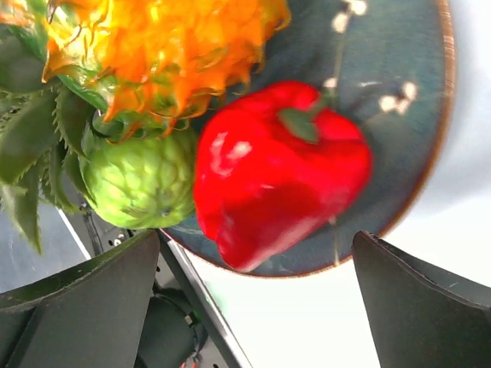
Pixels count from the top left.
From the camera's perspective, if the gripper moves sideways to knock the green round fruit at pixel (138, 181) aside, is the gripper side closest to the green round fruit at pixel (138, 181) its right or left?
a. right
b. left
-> b. left
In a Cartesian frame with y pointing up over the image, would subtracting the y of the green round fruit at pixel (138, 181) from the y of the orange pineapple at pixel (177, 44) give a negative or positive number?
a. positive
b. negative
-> a. positive
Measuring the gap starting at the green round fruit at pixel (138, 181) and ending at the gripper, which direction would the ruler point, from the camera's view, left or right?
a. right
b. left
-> a. right
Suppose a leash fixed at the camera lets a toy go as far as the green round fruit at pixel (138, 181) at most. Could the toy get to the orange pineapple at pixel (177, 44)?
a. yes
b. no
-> a. yes
